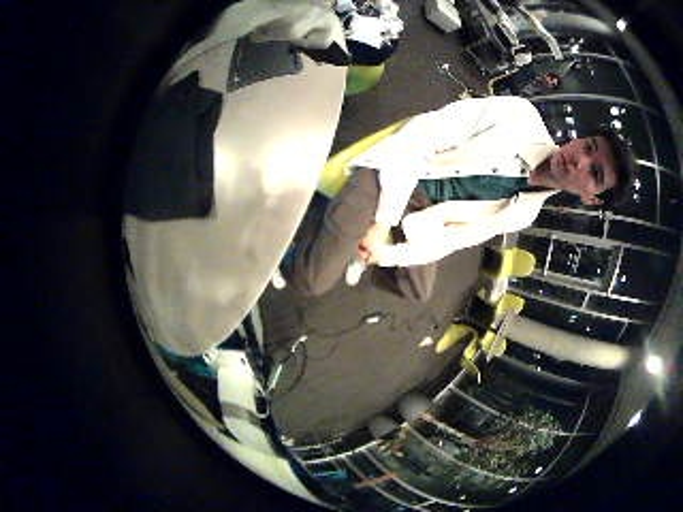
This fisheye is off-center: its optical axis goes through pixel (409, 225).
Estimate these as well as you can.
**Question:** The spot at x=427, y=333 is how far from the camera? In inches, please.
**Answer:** 69.8 in

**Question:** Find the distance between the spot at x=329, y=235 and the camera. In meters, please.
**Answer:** 0.404 m

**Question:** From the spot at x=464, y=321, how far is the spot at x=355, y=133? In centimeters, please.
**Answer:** 296.1 cm

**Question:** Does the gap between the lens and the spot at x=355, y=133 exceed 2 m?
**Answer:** no

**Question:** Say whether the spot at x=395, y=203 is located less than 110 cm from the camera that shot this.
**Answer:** yes

